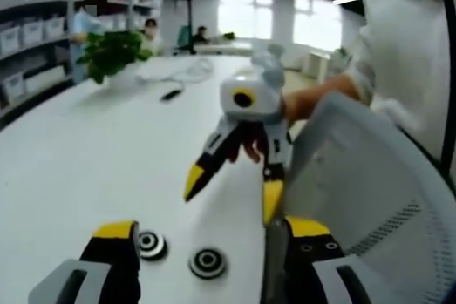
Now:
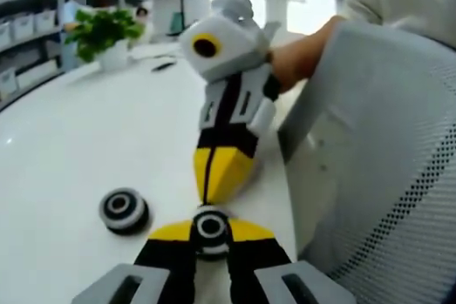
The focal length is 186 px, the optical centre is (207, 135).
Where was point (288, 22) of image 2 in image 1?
[294, 34]
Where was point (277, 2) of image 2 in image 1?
[284, 13]
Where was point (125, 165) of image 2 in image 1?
[145, 206]
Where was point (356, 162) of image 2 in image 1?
[316, 220]
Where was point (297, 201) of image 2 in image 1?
[273, 239]
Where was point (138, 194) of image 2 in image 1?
[159, 234]
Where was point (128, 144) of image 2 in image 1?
[145, 186]
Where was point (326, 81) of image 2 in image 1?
[310, 143]
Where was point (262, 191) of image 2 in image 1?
[245, 233]
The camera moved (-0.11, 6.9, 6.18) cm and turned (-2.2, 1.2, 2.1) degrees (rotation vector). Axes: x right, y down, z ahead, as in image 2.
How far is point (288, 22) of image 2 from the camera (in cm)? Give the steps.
In image 1: (294, 34)
Lens distortion: too large to triangulate
Estimated depth ≈ 392.2 cm
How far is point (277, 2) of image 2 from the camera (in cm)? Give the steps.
In image 1: (284, 13)
Lens distortion: too large to triangulate
Estimated depth ≈ 370.8 cm
